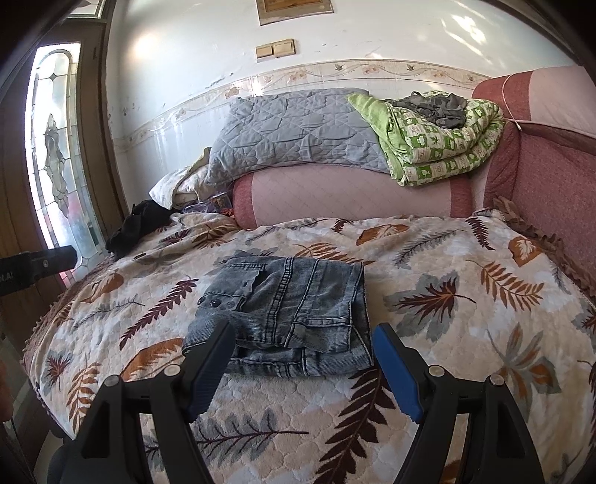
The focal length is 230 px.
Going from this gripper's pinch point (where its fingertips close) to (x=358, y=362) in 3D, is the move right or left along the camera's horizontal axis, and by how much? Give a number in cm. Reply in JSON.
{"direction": "right", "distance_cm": 5.6}

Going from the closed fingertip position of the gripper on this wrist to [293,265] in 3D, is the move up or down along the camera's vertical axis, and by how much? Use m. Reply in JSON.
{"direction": "up", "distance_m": 0.032}

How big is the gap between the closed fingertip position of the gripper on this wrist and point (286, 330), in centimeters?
10.5

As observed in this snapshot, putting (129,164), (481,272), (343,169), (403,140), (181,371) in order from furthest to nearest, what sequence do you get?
(129,164) > (343,169) > (403,140) > (481,272) > (181,371)

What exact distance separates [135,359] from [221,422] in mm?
181

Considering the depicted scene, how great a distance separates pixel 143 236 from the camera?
0.729 m

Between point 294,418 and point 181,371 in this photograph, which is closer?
point 181,371

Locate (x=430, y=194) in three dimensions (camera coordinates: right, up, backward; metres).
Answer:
(0.377, 0.201, -0.576)

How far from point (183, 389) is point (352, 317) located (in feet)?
0.730

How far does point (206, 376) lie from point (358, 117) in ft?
2.334

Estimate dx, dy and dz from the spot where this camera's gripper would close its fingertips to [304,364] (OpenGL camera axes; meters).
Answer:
(0.001, -0.067, -0.089)

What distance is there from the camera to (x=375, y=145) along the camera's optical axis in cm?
54.9

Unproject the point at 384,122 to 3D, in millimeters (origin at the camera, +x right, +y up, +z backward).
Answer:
(223, 378, -503)

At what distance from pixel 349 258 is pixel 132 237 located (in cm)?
75.9

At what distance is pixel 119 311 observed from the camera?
14.03 inches

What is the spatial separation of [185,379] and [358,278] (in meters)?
0.295

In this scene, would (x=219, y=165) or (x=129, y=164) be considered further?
(x=129, y=164)

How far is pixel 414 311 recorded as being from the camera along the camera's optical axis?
29.6 centimetres

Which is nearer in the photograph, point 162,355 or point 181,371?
point 181,371

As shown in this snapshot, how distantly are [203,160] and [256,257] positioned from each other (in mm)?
665

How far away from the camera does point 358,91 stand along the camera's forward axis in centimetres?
63.6

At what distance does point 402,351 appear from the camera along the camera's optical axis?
0.281 ft

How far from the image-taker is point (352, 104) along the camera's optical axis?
0.589 metres

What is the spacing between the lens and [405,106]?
0.538 meters

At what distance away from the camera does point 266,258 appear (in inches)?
14.65

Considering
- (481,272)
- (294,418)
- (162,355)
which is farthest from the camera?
(481,272)

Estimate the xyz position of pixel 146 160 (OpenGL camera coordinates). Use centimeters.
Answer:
(-87.8, 58.0, -97.9)
